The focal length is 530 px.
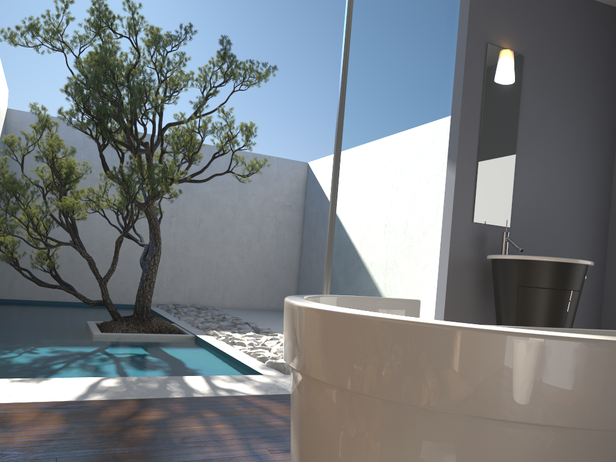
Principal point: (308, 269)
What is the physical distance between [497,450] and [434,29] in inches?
140

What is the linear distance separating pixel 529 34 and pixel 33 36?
419cm

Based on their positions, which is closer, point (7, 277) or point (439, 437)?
point (439, 437)

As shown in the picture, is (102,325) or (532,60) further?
(102,325)

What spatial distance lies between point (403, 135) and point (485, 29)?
1.00 meters

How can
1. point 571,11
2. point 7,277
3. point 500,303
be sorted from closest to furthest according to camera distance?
1. point 500,303
2. point 571,11
3. point 7,277

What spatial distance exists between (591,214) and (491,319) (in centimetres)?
134

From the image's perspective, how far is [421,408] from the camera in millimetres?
830

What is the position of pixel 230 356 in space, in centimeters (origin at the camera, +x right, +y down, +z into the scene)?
(-67, 74, 456)

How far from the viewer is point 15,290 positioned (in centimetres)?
780

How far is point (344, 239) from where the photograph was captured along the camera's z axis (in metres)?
3.46

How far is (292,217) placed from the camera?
9699 millimetres

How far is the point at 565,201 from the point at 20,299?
730 cm

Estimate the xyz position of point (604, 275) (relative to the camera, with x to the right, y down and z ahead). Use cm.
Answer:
(246, 5, 442)

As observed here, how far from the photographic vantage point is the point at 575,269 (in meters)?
3.24

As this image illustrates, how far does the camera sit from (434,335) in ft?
2.68

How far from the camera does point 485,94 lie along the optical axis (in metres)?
3.77

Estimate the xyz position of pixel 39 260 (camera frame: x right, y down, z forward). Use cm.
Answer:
(-278, -10, 550)

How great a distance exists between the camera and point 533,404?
30.7 inches

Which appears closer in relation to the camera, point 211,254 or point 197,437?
point 197,437

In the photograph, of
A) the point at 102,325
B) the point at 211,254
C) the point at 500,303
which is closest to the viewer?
the point at 500,303

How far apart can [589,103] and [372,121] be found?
2.01 m

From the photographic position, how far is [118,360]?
4.17 meters
